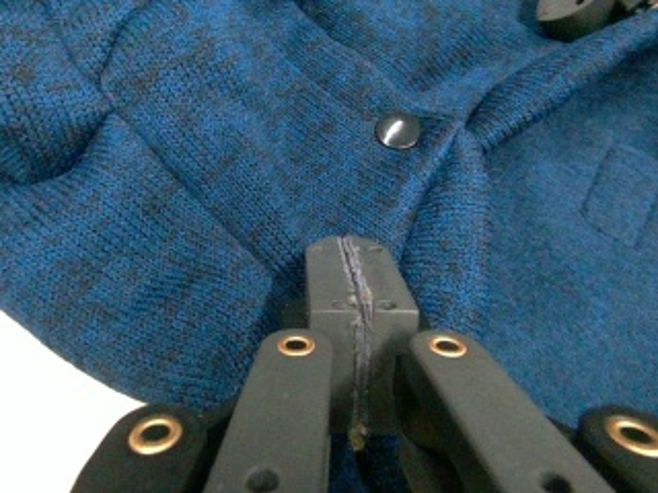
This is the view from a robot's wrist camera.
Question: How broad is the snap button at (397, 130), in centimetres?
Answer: 1.2 centimetres.

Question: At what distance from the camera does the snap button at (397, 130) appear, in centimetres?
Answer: 12.1 centimetres.

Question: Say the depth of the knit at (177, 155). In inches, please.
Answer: 4.8 inches.

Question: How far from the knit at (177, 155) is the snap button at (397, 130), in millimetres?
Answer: 60 millimetres.

